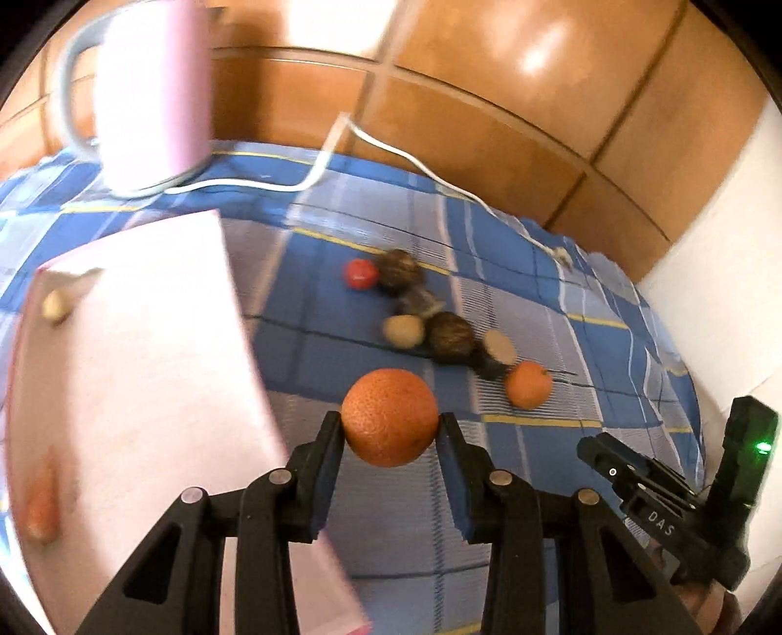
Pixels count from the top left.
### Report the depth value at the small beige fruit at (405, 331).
21.2 cm.

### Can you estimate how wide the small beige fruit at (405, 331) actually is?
roughly 3.0 cm

